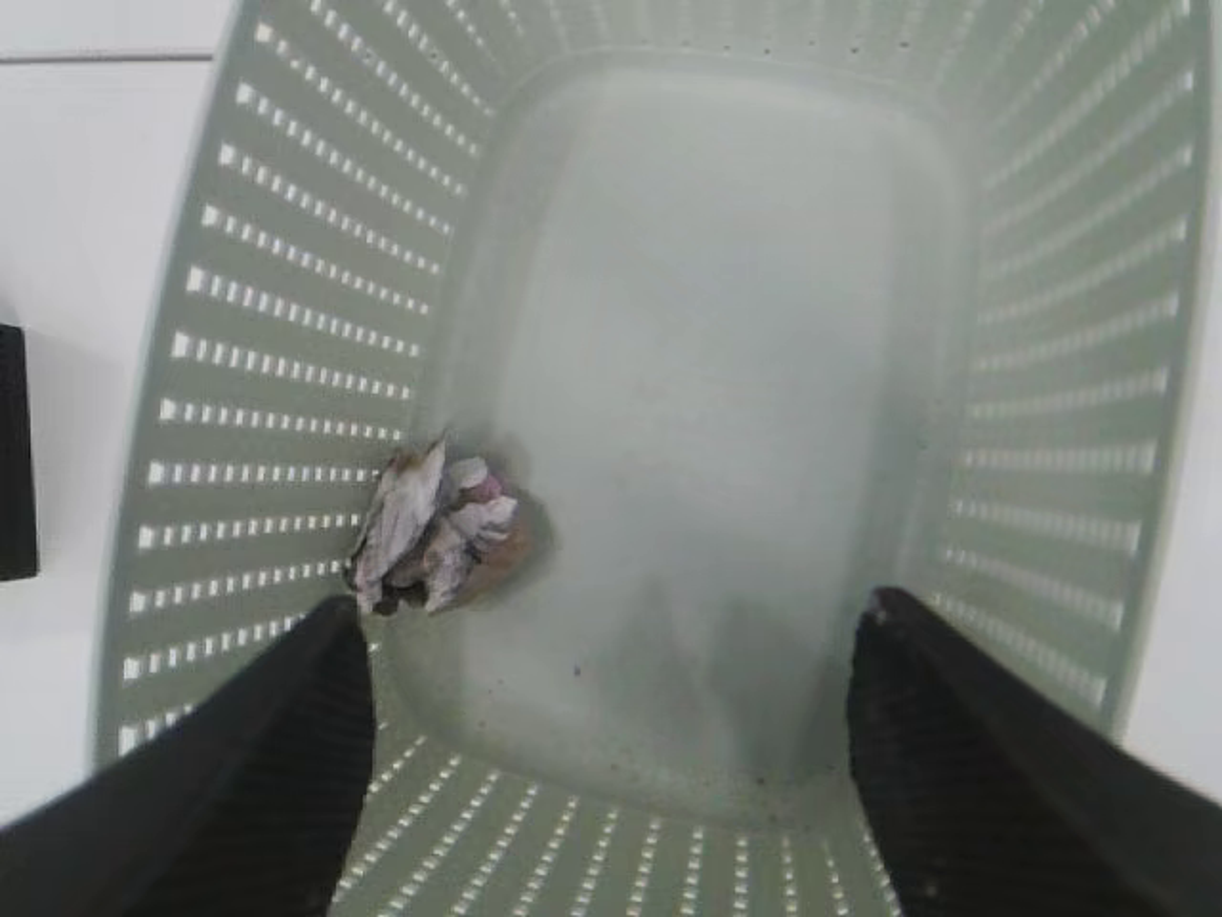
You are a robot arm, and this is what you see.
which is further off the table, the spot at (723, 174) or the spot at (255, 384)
The spot at (255, 384).
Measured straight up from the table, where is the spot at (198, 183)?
About 90 millimetres.
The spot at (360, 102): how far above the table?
About 54 millimetres.
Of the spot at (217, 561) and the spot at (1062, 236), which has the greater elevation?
The spot at (217, 561).
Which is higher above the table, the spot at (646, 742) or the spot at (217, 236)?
The spot at (217, 236).
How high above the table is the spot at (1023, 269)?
About 28 millimetres.
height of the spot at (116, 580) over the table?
About 92 millimetres.
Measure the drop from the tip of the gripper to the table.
About 113 millimetres.
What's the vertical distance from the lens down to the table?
About 233 millimetres.
